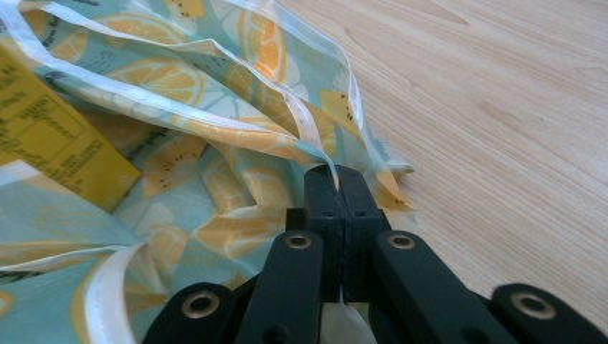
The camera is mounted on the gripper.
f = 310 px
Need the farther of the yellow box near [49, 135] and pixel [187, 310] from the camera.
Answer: The yellow box near [49, 135].
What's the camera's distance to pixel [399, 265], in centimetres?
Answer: 6.2 centimetres.
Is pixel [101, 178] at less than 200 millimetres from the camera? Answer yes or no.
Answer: Yes.
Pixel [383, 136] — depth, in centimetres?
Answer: 15.5 centimetres.
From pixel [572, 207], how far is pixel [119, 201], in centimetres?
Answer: 19.5 centimetres.
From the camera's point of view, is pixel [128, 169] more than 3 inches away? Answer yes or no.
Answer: Yes.
